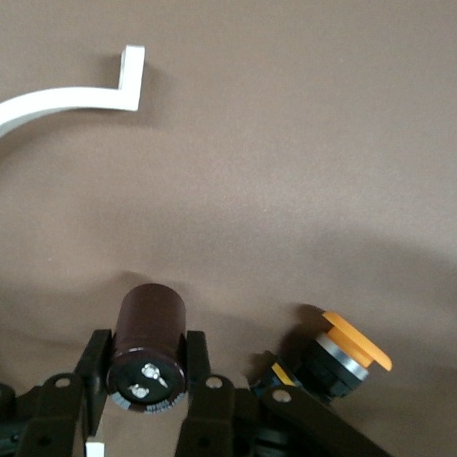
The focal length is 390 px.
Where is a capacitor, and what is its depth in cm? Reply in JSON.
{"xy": [147, 372], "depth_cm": 13.3}
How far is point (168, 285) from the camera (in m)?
0.193
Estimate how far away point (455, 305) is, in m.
0.227
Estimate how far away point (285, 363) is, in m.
0.210
